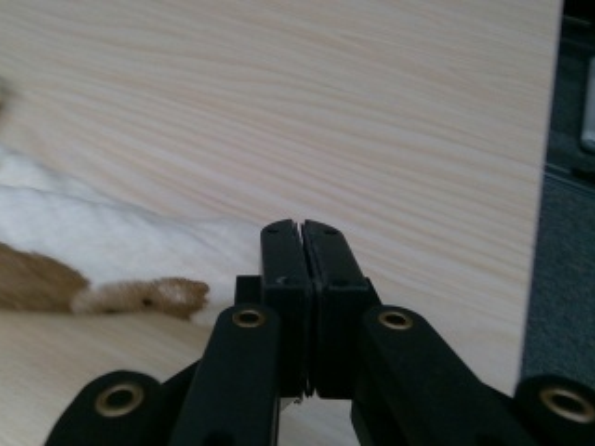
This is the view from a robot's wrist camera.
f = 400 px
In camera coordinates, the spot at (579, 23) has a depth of 169.0 centimetres.
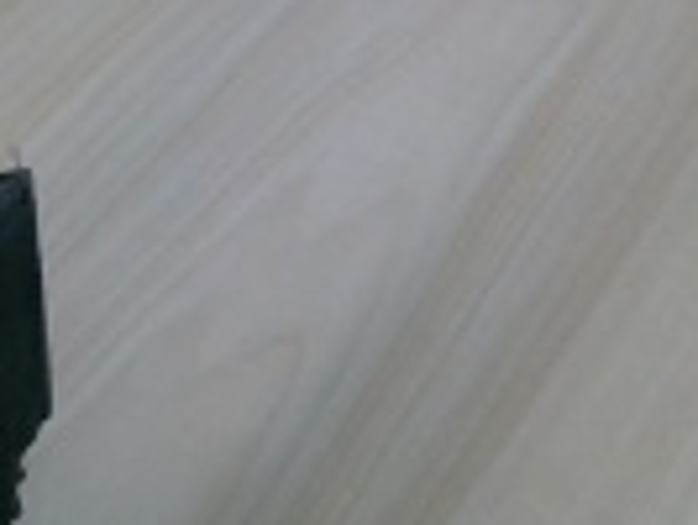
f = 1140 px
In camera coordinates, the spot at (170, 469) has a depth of 23.6 centimetres.
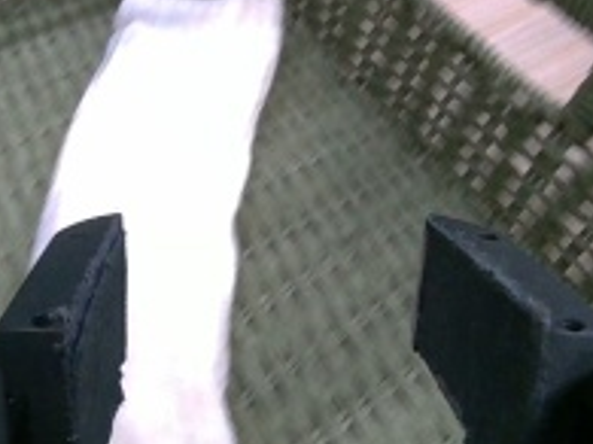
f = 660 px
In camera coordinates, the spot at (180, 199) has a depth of 25.8 centimetres.
